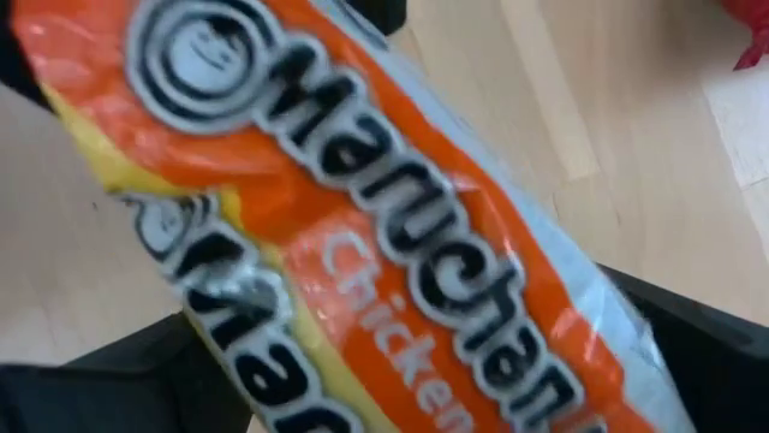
Relative to my gripper, is the orange packet located at 362,229 on the left or the right?
Answer: In the photo, the orange packet located at 362,229 is found to the left of the gripper.
Homework: in the wrist camera image, how far above or below the gripper axis is the orange packet located at 362,229?
Answer: To bring the jaws onto the orange packet located at 362,229 vertically in the wrist view, the gripper should travel 0.035 m up.
